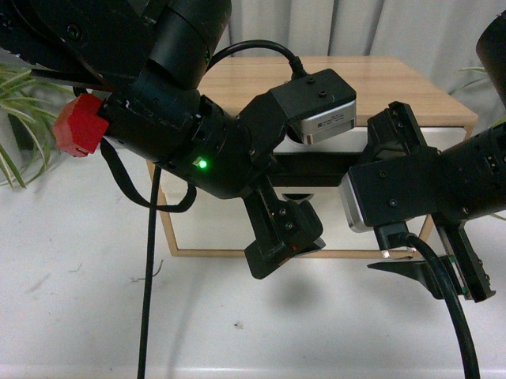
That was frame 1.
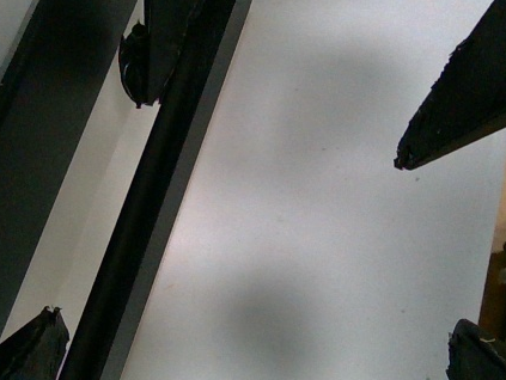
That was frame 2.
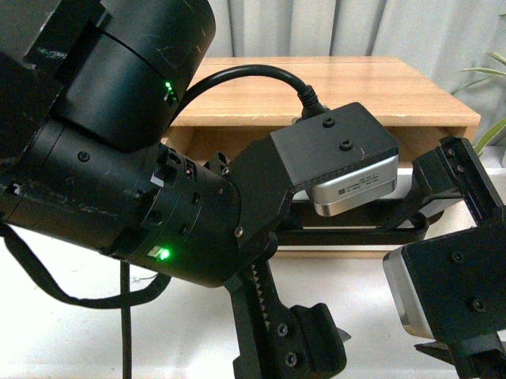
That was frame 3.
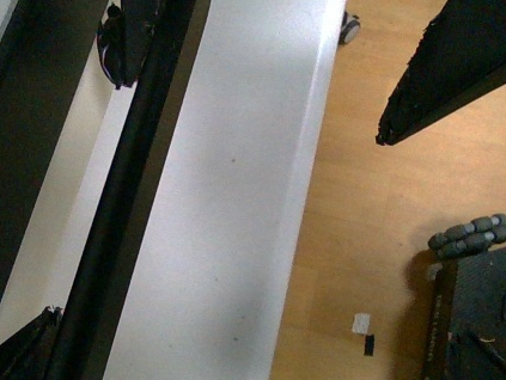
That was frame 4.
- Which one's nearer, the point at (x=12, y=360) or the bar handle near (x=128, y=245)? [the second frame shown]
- the point at (x=12, y=360)
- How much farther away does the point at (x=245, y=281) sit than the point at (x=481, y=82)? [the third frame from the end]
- 13.2 cm
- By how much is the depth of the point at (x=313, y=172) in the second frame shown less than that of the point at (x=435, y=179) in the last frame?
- 79.5 cm
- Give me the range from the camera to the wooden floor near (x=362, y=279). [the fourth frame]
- 98.3 cm
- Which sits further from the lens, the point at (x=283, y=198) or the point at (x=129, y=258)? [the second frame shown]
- the point at (x=283, y=198)
